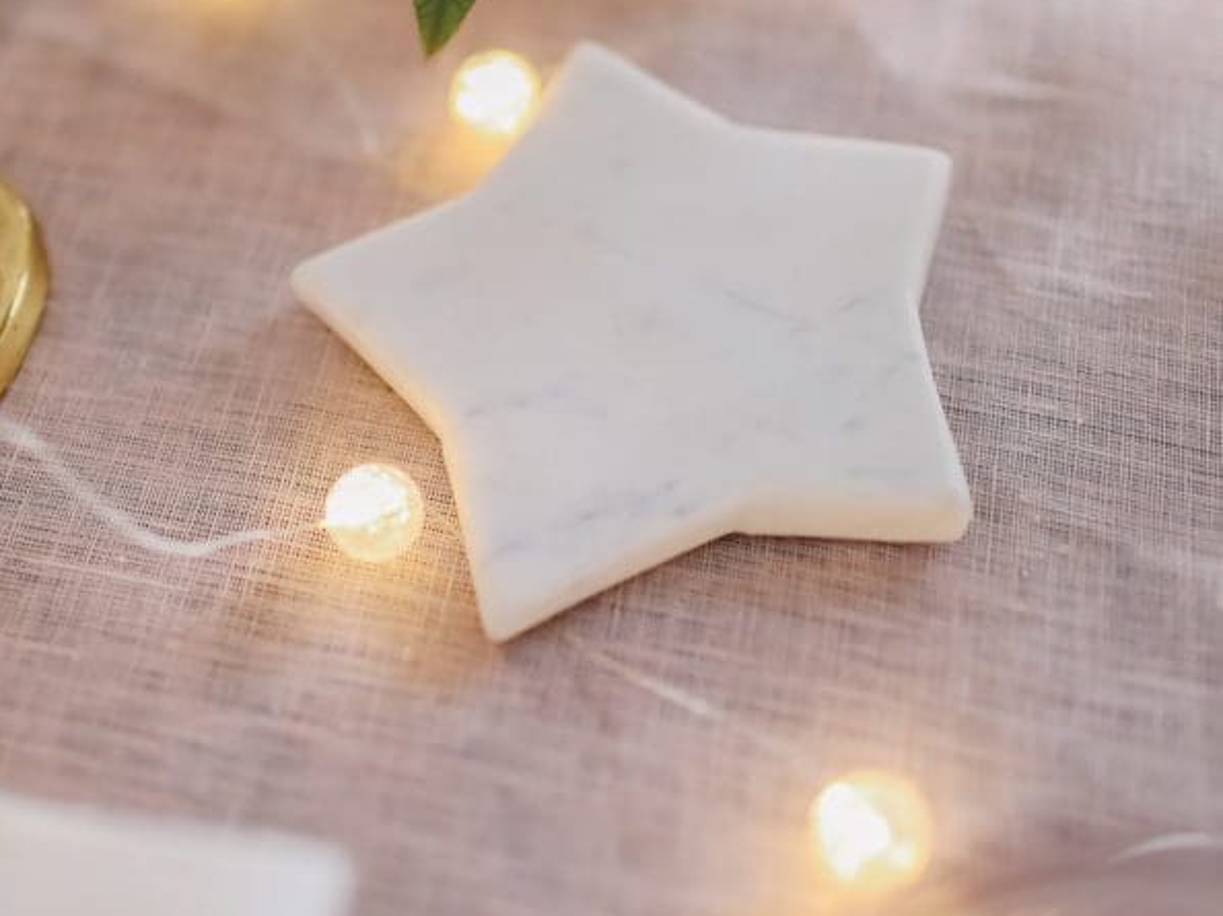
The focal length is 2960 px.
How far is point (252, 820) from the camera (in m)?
0.458
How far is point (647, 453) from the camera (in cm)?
48.6
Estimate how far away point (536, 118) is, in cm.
54.2
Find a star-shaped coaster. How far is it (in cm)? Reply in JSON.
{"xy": [659, 338], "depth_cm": 50.3}
